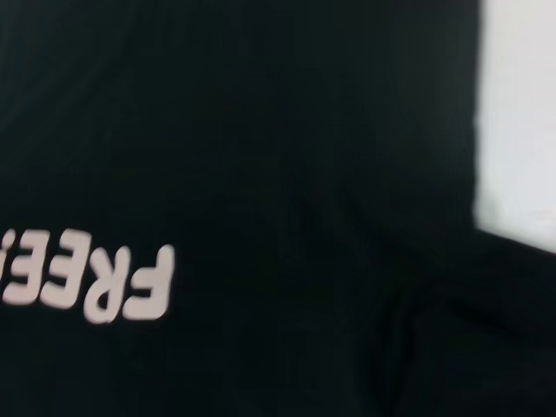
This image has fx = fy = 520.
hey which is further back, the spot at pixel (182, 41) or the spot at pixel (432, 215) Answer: the spot at pixel (182, 41)
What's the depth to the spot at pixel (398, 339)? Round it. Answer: about 26 cm
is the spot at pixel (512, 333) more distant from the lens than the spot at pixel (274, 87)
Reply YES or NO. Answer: NO
